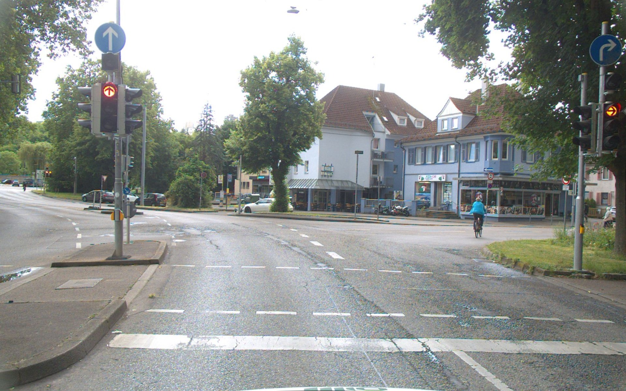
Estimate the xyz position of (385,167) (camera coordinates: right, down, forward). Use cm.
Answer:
(785, -279, 6127)

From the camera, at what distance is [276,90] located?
34650mm

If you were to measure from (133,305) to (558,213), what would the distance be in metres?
47.2

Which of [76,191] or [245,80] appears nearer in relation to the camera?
[245,80]

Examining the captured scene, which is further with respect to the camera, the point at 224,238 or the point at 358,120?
the point at 358,120

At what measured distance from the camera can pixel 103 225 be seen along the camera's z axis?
2253 centimetres

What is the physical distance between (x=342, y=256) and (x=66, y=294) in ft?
22.4

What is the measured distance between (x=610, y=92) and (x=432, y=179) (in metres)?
37.9

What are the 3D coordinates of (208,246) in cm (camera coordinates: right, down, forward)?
(-304, 144, 1455)

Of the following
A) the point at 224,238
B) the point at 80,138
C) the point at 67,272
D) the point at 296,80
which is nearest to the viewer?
the point at 67,272

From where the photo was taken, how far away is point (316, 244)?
1584 cm

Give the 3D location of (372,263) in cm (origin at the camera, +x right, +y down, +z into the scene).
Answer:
(124, 154, 1188)

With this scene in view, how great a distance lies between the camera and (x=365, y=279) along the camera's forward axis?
9.51 metres

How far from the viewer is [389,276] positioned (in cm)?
1001

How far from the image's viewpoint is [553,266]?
36.3ft

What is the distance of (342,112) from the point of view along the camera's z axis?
60109 millimetres

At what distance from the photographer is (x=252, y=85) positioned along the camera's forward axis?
35.8 metres

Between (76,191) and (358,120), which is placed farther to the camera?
(76,191)

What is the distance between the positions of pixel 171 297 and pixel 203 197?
1486 inches

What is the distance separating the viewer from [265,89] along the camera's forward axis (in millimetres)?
36648

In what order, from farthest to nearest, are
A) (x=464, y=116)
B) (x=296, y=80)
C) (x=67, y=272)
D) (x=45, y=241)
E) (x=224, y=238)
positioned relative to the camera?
(x=464, y=116), (x=296, y=80), (x=224, y=238), (x=45, y=241), (x=67, y=272)

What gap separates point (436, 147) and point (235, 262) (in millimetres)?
42520

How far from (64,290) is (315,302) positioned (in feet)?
12.4
